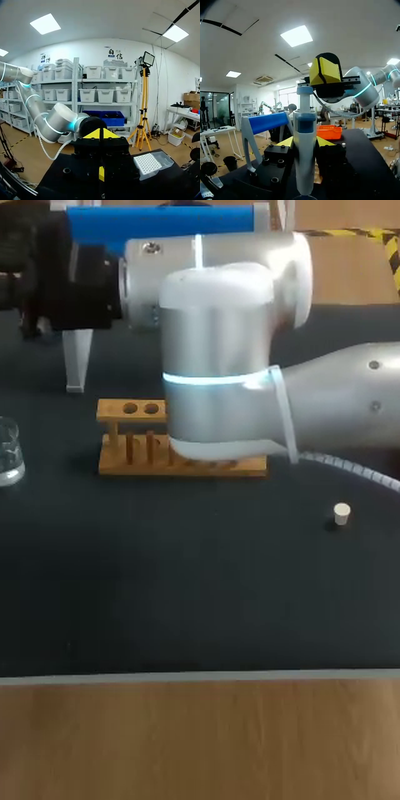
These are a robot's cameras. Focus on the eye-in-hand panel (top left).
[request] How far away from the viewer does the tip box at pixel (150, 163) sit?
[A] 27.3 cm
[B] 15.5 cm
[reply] A
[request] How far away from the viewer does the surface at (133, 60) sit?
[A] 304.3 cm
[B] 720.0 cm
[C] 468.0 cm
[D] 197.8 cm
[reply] D
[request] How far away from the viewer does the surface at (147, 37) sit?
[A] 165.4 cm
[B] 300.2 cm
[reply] A
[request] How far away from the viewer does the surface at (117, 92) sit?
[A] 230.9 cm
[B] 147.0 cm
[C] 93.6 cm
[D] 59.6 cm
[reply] B
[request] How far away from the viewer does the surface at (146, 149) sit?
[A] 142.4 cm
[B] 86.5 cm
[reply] A
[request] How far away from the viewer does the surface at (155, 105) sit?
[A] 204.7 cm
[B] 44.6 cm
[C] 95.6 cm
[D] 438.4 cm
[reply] A
